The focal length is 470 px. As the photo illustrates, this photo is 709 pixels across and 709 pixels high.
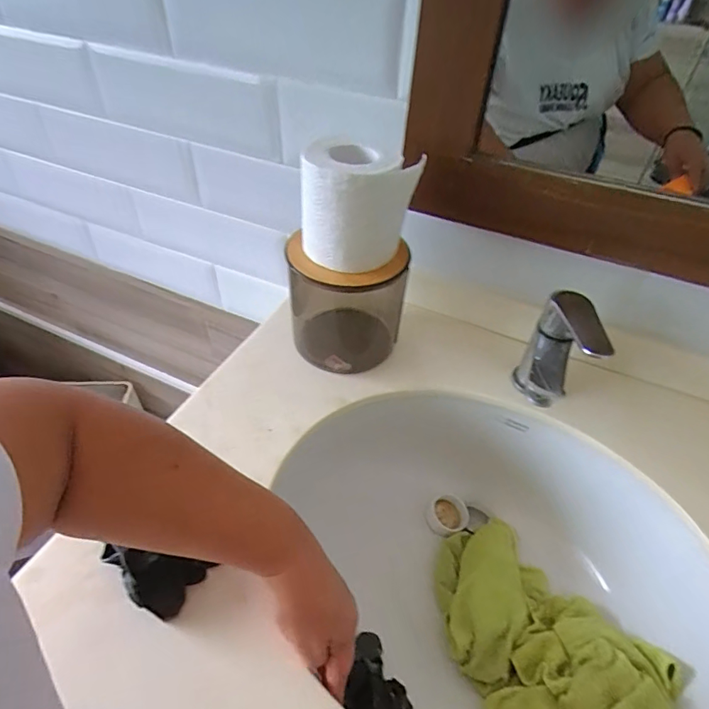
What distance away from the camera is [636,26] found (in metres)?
0.850

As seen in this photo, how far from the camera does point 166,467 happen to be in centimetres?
30.0

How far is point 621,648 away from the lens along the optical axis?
440 millimetres

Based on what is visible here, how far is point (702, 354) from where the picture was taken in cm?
52.8

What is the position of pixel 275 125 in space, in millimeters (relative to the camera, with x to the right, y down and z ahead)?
(-121, -351, 715)

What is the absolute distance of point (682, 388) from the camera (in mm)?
543

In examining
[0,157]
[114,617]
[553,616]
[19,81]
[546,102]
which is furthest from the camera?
[546,102]

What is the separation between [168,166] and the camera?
66.4 cm

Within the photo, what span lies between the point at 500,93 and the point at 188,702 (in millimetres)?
1008

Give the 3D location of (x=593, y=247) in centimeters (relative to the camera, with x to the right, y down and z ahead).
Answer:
(23.9, -10.7, 46.6)

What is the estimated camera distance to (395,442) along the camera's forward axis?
567 mm

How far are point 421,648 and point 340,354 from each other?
0.316 meters

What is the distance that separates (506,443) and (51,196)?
82.2 cm

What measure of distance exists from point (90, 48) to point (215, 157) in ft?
0.621

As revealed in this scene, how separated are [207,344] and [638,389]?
2.436 feet

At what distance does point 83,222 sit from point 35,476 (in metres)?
0.667

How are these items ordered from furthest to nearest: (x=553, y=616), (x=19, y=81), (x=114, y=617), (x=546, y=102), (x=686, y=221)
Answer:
(x=546, y=102) > (x=19, y=81) > (x=553, y=616) > (x=686, y=221) > (x=114, y=617)

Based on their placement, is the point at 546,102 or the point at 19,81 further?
the point at 546,102

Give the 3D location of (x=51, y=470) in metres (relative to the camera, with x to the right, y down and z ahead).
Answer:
(-0.185, 0.071, 0.285)

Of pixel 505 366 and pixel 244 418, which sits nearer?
pixel 244 418

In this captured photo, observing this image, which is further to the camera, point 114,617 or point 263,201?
point 263,201

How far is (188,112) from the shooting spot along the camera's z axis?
72.9 cm

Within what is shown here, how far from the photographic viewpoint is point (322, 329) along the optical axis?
57.8 centimetres
